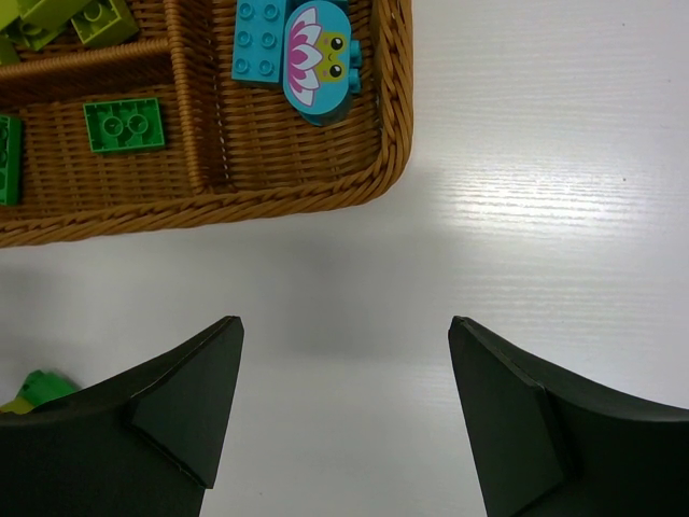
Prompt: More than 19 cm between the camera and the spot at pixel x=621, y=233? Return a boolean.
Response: True

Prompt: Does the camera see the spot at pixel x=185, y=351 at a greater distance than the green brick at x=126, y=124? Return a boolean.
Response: False

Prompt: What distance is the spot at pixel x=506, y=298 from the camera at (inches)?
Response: 11.2 in

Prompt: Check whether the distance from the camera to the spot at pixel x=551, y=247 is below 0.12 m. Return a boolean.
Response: False

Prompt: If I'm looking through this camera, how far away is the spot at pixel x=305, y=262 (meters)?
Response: 0.303 m

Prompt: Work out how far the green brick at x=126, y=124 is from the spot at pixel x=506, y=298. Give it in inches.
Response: 11.2 in

